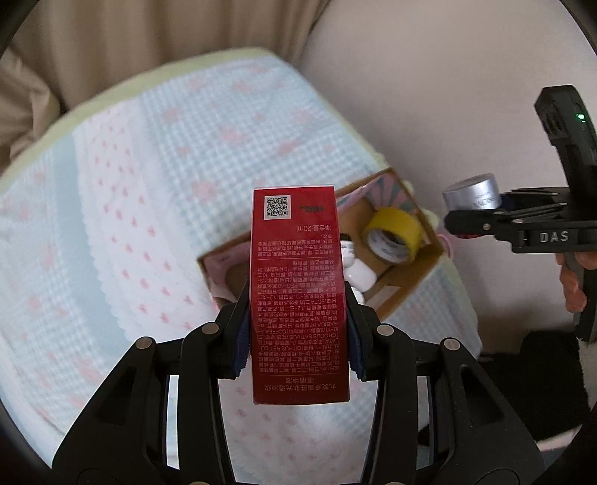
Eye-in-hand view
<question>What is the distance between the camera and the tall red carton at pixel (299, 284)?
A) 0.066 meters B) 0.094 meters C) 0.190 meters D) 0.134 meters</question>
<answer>B</answer>
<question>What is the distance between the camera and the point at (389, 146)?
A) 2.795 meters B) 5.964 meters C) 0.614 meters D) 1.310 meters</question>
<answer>C</answer>
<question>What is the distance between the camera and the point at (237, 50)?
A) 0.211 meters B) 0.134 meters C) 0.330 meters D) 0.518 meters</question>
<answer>D</answer>
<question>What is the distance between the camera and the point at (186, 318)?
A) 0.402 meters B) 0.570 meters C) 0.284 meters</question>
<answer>C</answer>
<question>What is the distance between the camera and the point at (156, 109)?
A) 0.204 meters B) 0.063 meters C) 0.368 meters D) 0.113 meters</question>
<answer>C</answer>
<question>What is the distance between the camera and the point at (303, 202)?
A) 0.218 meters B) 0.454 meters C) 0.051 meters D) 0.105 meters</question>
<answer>D</answer>
